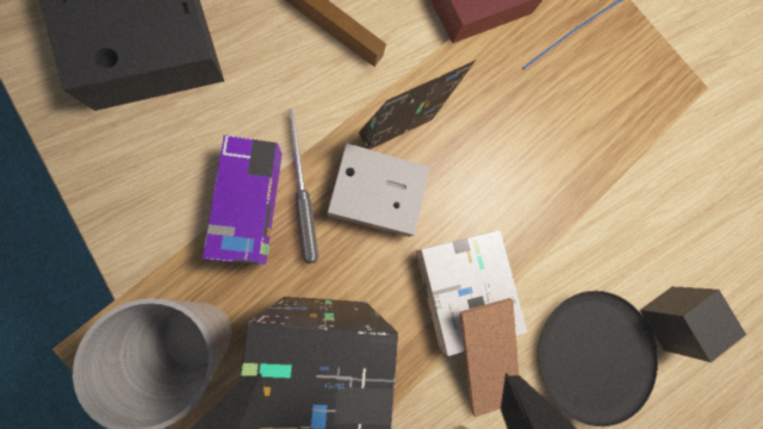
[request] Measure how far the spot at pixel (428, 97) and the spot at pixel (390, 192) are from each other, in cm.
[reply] 9.2 centimeters
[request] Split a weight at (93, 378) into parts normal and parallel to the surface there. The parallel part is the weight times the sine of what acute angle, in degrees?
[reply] 83 deg
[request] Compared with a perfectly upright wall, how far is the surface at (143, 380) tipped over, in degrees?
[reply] 7 deg
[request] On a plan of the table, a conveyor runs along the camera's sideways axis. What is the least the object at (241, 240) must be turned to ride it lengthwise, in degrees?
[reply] 84 deg
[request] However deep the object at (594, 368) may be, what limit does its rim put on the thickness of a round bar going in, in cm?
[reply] 13.0 centimeters
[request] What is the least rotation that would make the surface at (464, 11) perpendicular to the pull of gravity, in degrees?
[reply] 1 deg
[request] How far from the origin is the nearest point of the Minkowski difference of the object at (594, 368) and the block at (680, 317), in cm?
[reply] 0.6 centimeters
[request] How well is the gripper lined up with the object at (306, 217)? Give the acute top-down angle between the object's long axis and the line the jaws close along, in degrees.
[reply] 81 deg
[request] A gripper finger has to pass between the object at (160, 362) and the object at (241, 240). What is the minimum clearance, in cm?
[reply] 3.5 centimeters
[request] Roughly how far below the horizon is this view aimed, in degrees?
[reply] 79 deg
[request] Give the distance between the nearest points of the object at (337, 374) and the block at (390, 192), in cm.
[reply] 7.1 centimeters
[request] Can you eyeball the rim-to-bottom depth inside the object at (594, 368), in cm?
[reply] 0.7 centimeters
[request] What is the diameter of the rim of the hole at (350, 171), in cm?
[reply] 0.9 centimeters
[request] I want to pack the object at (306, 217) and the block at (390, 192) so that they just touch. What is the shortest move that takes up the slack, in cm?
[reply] 1.4 centimeters
